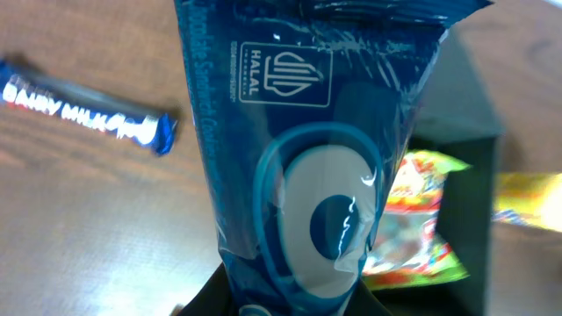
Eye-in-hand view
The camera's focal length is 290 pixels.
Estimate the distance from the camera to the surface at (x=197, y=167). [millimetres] 265 millimetres
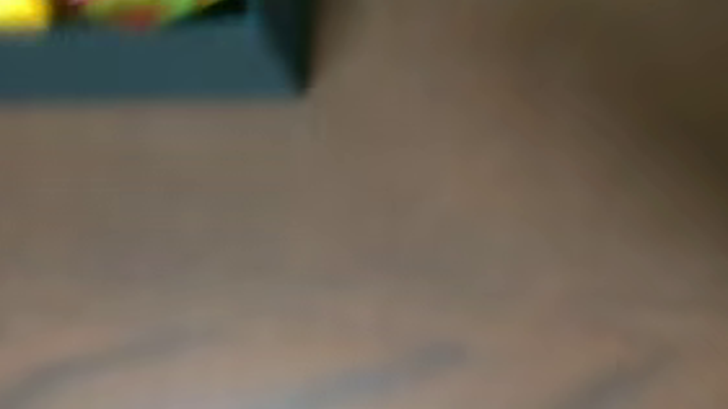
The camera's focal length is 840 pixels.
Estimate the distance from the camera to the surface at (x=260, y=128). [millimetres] 373 millimetres
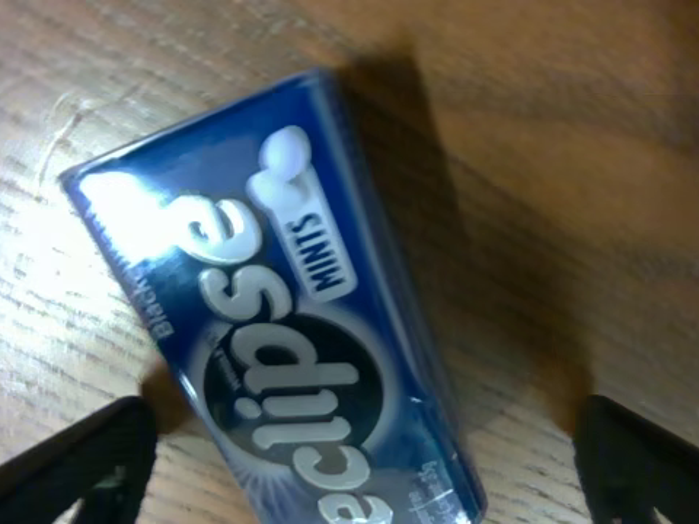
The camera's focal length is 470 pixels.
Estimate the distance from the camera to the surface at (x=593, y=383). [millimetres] 92 millimetres
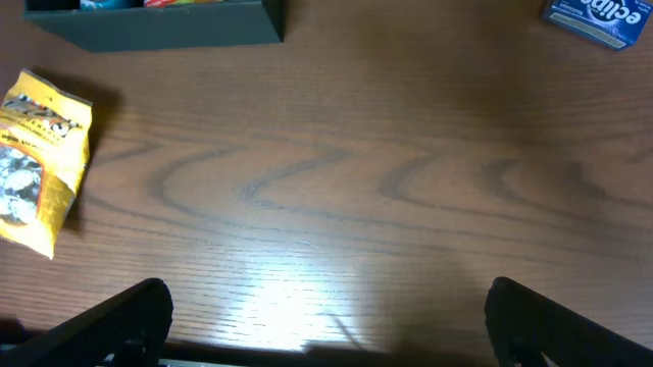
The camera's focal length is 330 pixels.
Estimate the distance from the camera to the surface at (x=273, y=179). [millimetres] 327 millimetres
